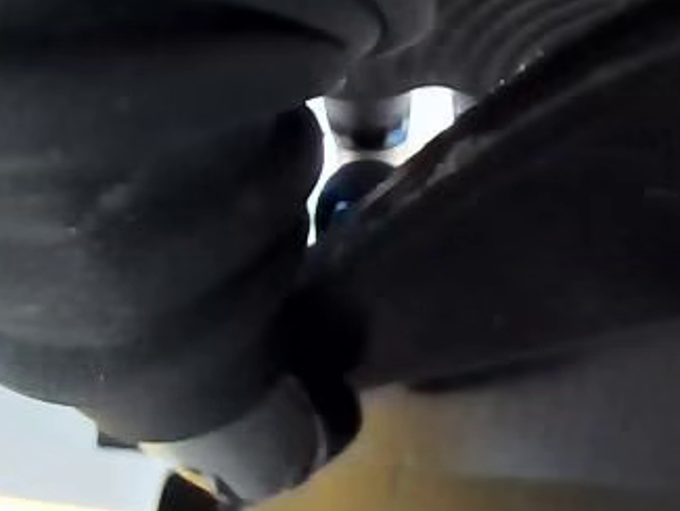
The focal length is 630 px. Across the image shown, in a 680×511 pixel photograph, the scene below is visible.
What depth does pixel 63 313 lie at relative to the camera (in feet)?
0.220

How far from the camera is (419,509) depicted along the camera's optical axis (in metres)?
0.083

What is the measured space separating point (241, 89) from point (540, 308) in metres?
0.033

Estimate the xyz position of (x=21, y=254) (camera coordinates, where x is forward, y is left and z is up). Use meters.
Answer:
(0.063, 0.030, 0.000)

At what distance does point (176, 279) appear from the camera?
63 millimetres

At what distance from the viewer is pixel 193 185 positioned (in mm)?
64

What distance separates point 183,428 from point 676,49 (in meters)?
0.066

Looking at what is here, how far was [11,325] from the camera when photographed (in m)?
0.069

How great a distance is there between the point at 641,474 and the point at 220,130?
0.049m

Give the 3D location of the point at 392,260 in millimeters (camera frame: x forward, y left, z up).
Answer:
(64, -5, -1)

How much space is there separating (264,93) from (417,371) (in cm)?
3.9

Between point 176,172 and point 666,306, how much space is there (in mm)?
46

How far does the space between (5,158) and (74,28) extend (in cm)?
1.2

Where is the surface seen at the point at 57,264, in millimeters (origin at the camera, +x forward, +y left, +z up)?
(63, 27, -1)

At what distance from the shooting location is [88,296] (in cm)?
6.5

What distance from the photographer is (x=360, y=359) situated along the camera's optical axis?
0.272ft

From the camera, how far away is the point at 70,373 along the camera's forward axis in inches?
2.78

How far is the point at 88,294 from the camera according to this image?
0.064m
